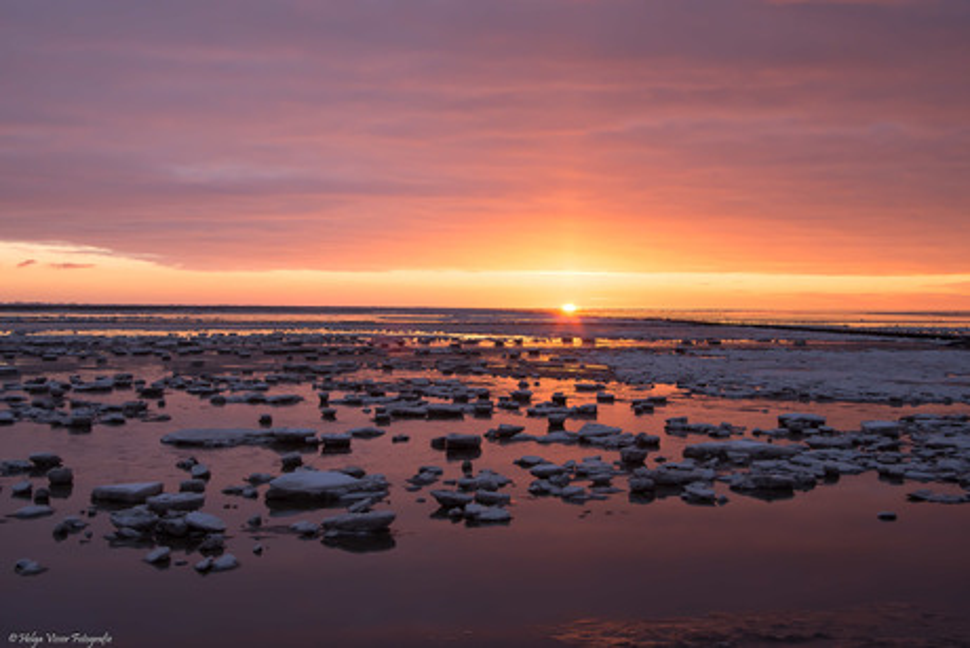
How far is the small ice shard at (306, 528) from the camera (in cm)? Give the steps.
Edge pixels: (288, 529), (321, 529)
Real size ~ 32.9 cm
Size in pixels = 321 - 288 = 33 px
Focal length ~ 840 px
Depth = focal length * real size / size in pixels = 840 * 32.9 / 33 = 837.5 cm
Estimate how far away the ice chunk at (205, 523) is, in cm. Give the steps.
Edge pixels: (184, 517), (226, 527)
Real size ~ 42.9 cm
Size in pixels = sqrt((226 - 184)**2 + (527 - 517)**2) = 43 px
Depth = focal length * real size / size in pixels = 840 * 42.9 / 43 = 838.0 cm
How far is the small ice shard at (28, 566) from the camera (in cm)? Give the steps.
Edge pixels: (14, 568), (46, 568)
Real size ~ 27.9 cm
Size in pixels = 46 - 14 = 32 px
Depth = focal length * real size / size in pixels = 840 * 27.9 / 32 = 732.4 cm
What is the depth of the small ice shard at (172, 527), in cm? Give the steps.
Edge pixels: (156, 527), (188, 527)
Real size ~ 30.6 cm
Size in pixels = 188 - 156 = 32 px
Depth = focal length * real size / size in pixels = 840 * 30.6 / 32 = 803.2 cm
